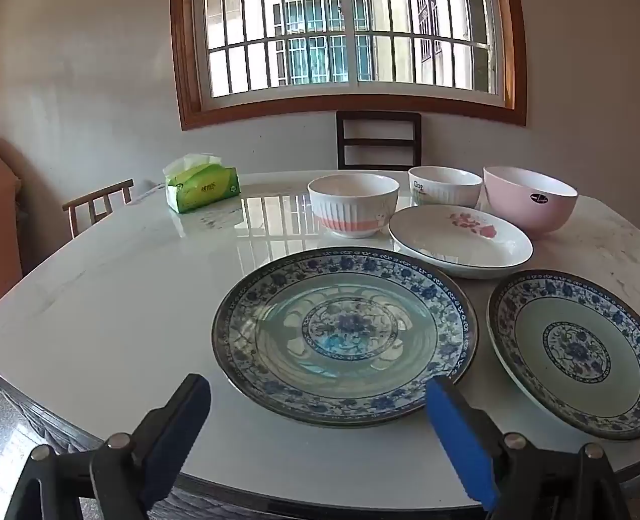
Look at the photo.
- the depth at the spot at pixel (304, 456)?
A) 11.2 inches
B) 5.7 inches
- B)
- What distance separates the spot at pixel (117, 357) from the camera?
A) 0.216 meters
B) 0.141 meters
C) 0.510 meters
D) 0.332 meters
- A)
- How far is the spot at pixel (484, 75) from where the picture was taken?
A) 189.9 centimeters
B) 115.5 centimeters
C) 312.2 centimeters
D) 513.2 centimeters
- B)
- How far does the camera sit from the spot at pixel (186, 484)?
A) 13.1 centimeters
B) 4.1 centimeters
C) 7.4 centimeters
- A)
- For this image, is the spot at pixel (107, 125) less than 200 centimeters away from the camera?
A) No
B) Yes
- B)
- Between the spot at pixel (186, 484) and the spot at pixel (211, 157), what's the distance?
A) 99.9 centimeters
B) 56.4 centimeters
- B)
